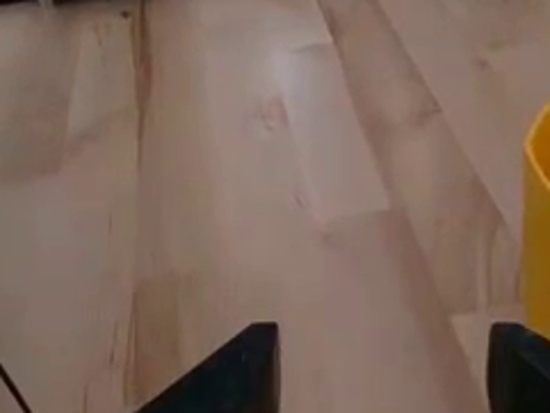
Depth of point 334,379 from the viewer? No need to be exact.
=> 30 centimeters
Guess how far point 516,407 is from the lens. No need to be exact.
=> 9 centimeters
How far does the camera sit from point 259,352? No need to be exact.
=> 9 centimeters
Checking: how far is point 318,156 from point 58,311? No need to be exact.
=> 16 centimeters
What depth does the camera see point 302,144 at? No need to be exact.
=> 43 centimeters
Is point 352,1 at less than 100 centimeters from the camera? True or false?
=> True
